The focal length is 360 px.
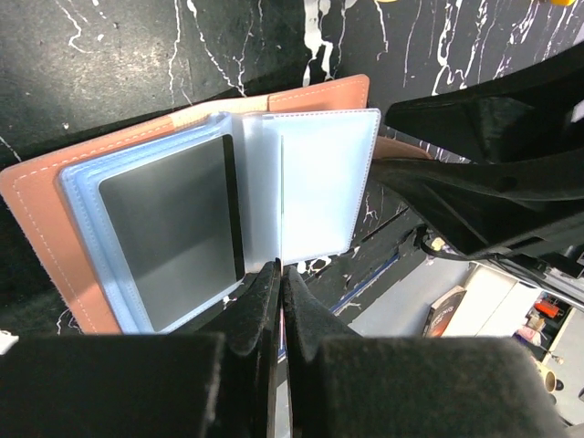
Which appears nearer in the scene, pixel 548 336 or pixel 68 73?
pixel 68 73

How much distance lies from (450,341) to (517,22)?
0.401 meters

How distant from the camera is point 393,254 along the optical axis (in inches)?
15.52

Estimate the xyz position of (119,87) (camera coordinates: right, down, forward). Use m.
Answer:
(-0.055, -0.045, 0.118)

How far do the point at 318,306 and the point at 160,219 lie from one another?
8.1 cm

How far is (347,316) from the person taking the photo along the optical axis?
1.246ft

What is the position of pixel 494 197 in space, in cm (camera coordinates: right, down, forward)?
(10.7, -1.2, 18.1)

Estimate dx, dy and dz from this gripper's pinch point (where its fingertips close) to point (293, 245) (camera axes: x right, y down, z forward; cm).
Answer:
(0.6, -0.6, 4.8)

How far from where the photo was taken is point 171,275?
16.1 centimetres

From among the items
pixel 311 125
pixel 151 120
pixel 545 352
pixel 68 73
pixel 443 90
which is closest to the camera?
pixel 68 73

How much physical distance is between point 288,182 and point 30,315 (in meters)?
0.117

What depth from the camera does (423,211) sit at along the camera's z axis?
20.9cm

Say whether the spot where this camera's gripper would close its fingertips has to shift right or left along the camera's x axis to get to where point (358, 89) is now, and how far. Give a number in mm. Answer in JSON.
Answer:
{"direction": "right", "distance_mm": 42}

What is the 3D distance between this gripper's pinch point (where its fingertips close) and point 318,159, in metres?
0.053

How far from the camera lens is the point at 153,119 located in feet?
0.419

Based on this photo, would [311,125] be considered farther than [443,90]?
No

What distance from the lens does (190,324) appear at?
0.674ft

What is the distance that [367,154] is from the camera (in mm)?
169

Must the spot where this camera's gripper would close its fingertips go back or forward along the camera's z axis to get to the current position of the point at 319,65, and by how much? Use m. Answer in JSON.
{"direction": "forward", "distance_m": 0.028}

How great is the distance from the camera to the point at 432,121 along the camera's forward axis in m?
0.211

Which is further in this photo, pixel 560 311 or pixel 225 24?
pixel 560 311

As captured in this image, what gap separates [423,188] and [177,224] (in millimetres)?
133

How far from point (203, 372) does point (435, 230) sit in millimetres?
200

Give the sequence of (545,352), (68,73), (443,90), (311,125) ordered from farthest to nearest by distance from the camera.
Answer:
(545,352) → (443,90) → (311,125) → (68,73)

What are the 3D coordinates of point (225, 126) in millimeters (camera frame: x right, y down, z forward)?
(-25, -39, 147)

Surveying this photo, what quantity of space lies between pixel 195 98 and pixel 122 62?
0.030 meters

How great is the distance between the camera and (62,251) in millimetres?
124
